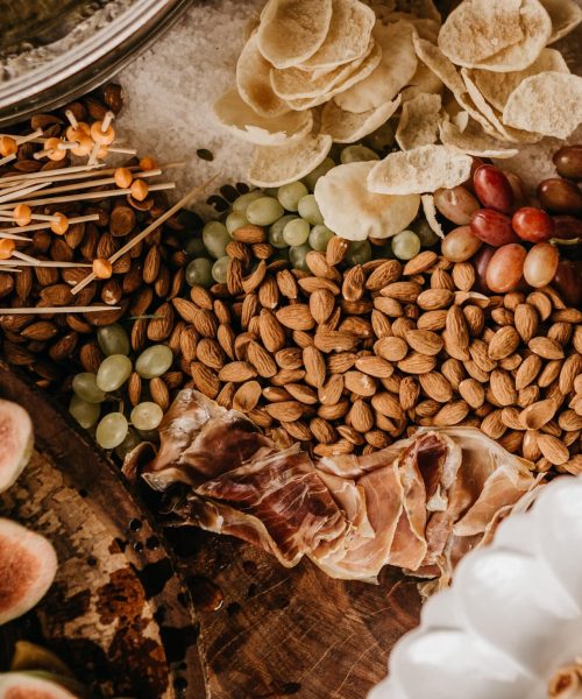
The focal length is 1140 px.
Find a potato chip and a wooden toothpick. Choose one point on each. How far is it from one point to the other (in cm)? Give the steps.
Potato chip: pixel (361, 205), depth: about 61.2 cm
Wooden toothpick: pixel (147, 231), depth: about 60.9 cm
Offset across the image: about 11.5 cm
Depth offset = 61.2 - 60.9 = 0.3 cm
Straight-line distance = sqrt(offset across the image^2 + depth offset^2) = sqrt(11.5^2 + 0.3^2) = 11.5 cm
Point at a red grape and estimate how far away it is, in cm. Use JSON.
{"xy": [494, 189], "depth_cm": 60.0}
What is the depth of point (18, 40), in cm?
58.8
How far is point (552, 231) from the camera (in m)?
0.597
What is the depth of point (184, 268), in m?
0.644
